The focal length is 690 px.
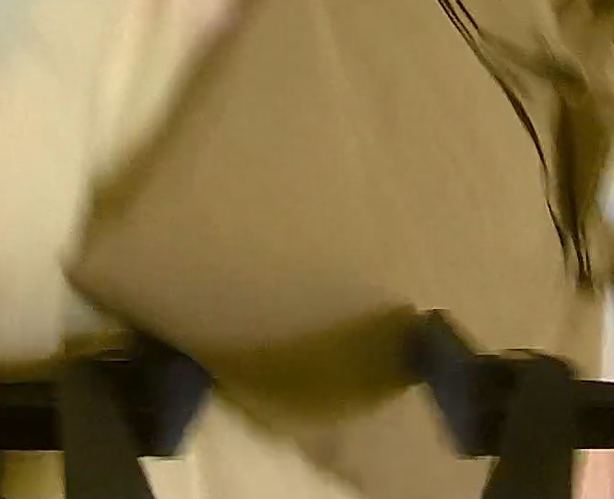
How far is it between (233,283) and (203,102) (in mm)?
40

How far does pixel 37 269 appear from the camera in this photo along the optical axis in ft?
0.383

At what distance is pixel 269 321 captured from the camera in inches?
5.70

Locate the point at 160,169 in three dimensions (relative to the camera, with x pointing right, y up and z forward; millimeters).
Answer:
(-30, 16, 136)

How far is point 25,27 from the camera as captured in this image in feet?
0.386

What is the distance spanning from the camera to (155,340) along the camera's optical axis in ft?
0.435

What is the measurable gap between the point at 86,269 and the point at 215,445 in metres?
0.047

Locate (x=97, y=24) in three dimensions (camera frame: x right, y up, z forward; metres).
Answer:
(-0.045, 0.046, 0.133)

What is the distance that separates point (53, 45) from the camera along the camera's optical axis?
0.123 m

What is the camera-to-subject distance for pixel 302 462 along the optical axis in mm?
158

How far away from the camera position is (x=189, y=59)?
6.03 inches

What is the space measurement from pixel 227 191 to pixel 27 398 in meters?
0.068

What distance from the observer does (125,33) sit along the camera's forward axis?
139 millimetres

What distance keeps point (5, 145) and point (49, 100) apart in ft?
0.045

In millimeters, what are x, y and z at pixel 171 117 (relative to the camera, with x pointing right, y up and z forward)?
(-30, 28, 144)

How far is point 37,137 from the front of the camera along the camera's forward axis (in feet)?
0.390
